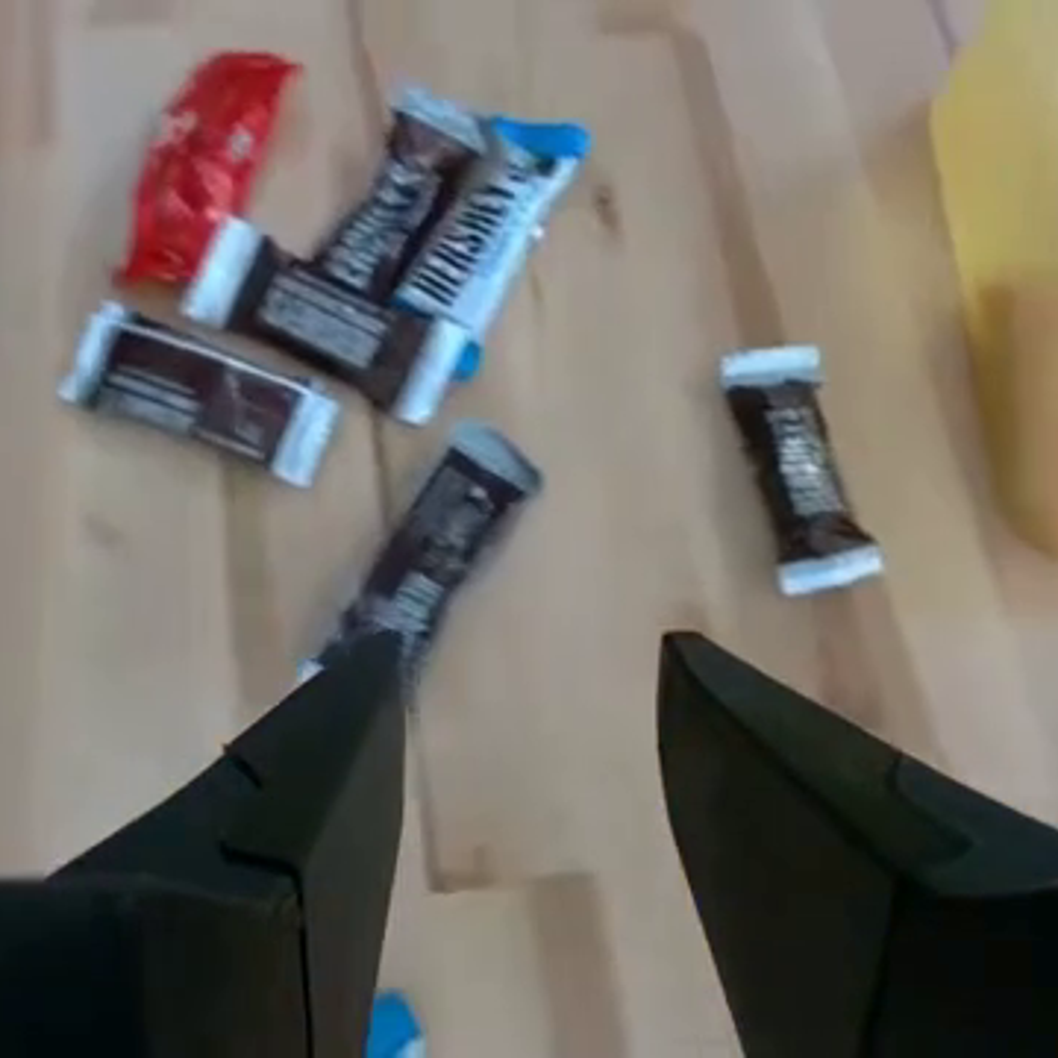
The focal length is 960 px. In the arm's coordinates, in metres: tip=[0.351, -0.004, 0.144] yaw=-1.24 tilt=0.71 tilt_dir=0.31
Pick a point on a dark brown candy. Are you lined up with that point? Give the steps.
Dark brown candy: pixel (424, 559)
Spot straight below the gripper: (488, 793)
Gap right in the picture ≈ -0.018 m
Gap up in the picture ≈ 0.059 m
Picture right, in the arm's axes = (cos(yaw), sin(yaw)) = (cos(-1.24), sin(-1.24)) = (0.325, -0.946)
Picture up, in the arm's axes = (-sin(yaw), cos(yaw)) = (0.946, 0.325)
Move = gap right · picture right + gap up · picture up = -0.018 · (0.325, -0.946) + 0.059 · (0.946, 0.325) = (0.050, 0.036) m
Goal = tip + move = (0.351, -0.004) + (0.050, 0.036) = (0.401, 0.032) m
Length of the move = √(0.050² + 0.036²) = 0.062 m
Lined up (within 0.02 m)? 0.062 ≥ 0.02, so no
